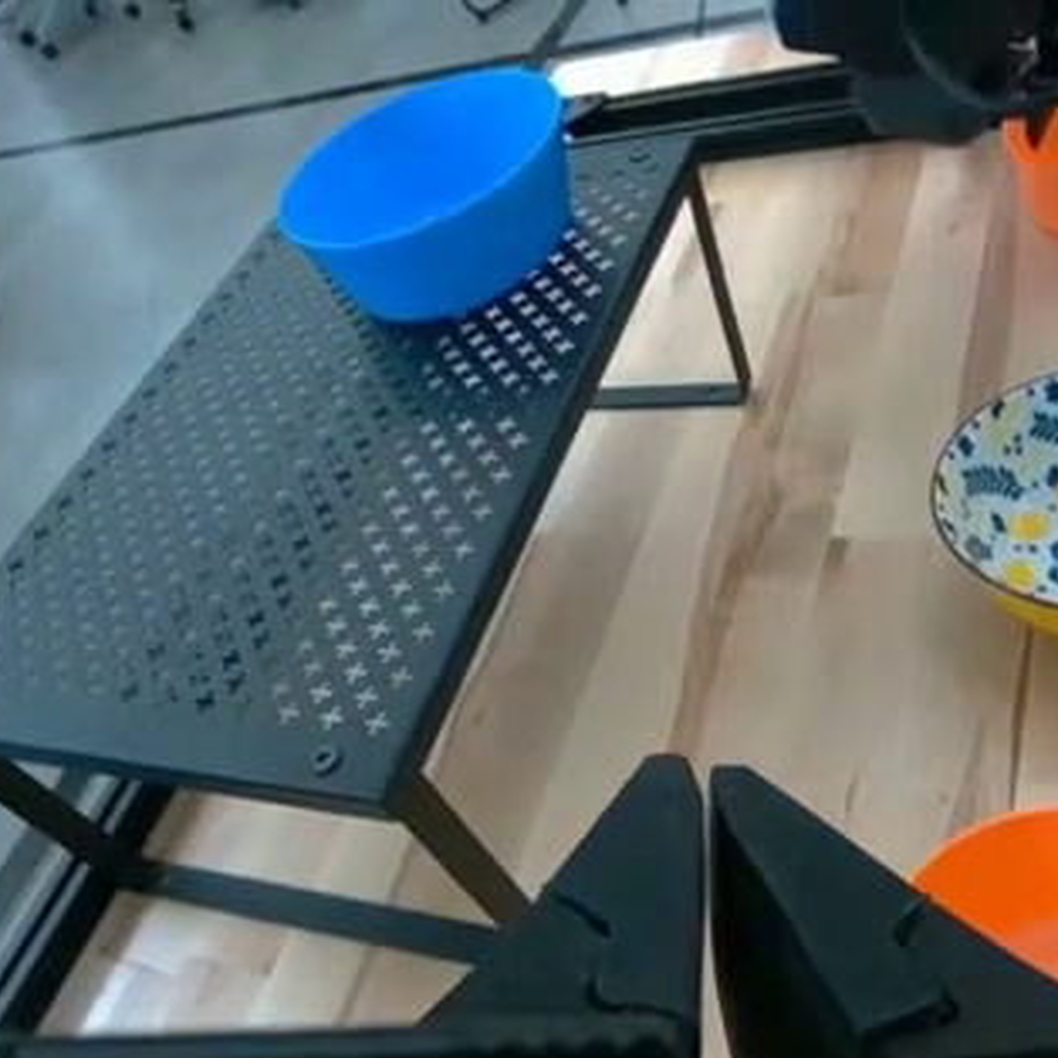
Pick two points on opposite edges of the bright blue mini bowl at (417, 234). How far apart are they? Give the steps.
Real size ≈ 10.3 cm
Edge pixels: (314, 263), (562, 139)
Size in pixels = √((562 - 314)² + (263 - 139)²) = 277 px
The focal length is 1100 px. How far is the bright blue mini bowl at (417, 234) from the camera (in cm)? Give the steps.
Depth = focal length × real size / size in pixels = 1100 × 10.3 / 277 = 40.9 cm
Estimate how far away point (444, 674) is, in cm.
31.2
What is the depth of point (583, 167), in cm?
47.2
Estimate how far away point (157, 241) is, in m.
3.197
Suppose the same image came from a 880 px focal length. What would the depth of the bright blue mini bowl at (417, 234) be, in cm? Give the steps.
Depth = focal length × real size / size in pixels = 880 × 10.3 / 277 = 32.7 cm
